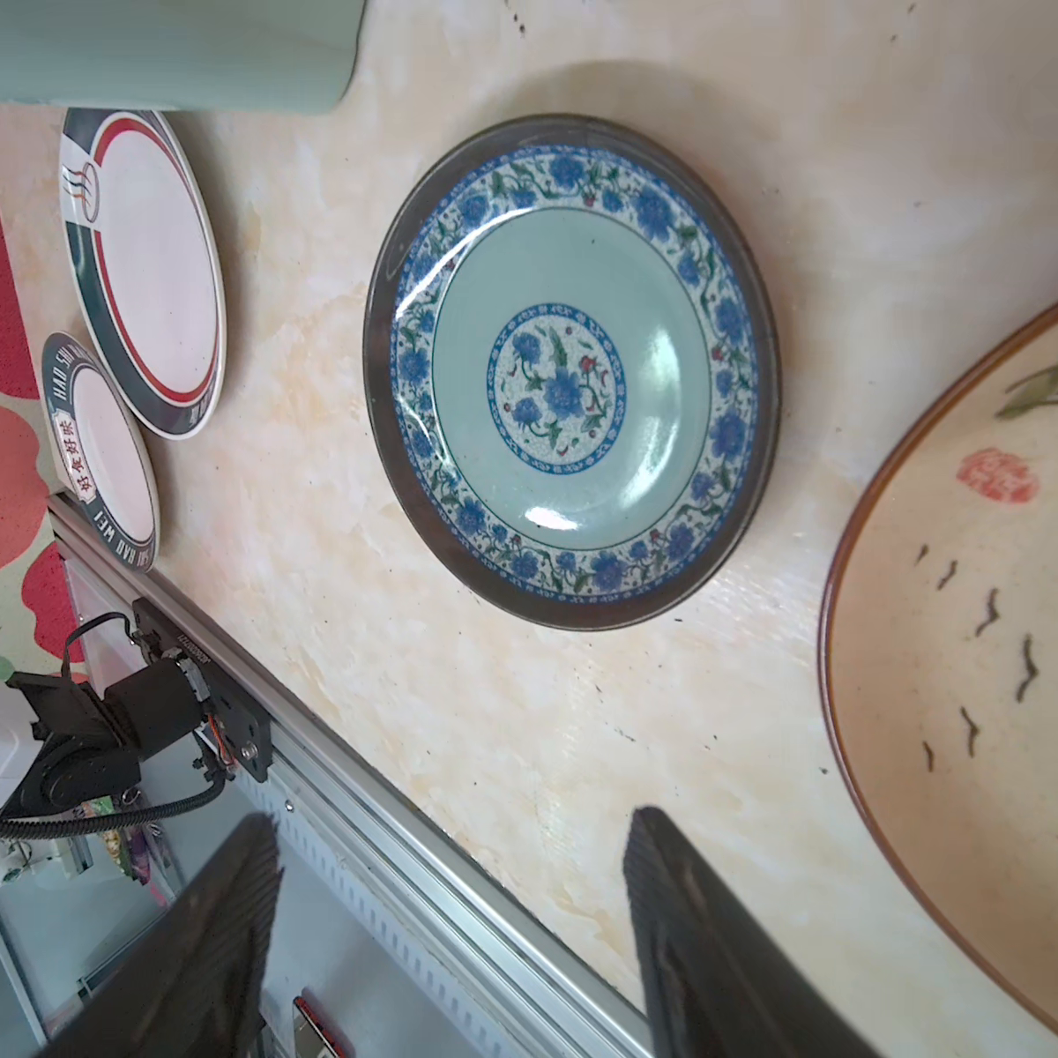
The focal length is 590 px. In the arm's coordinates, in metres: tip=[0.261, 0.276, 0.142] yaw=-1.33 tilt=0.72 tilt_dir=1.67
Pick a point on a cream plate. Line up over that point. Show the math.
Cream plate: pixel (1054, 611)
Spot straight below the gripper: (691, 578)
Error right in the picture ≈ 0.074 m
Error up in the picture ≈ 0.013 m (as if seen from straight overhead; perspective puts the point's pixel below the landing spot)
Picture right, in the arm's axes = (cos(yaw), sin(yaw)) = (cos(-1.33), sin(-1.33)) = (0.238, -0.971)
Picture up, in the arm's axes = (-sin(yaw), cos(yaw)) = (0.971, 0.238)
Move = error right × picture right + error up × picture up = 0.074 × (0.238, -0.971) + 0.013 × (0.971, 0.238) = (0.030, -0.069) m
Target = tip + move = (0.261, 0.276) + (0.030, -0.069) = (0.291, 0.207) m
Length of the move = √(0.030² + (-0.069)²) = 0.075 m
Lined up before moving (within 0.02 m)? 0.075 ≥ 0.02, so no
